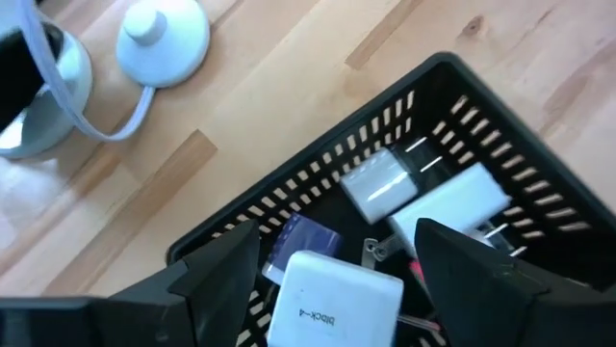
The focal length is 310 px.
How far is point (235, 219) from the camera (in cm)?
14.0
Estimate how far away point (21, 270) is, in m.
0.198
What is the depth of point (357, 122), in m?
0.133
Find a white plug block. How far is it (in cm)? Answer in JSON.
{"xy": [339, 302], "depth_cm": 11.2}
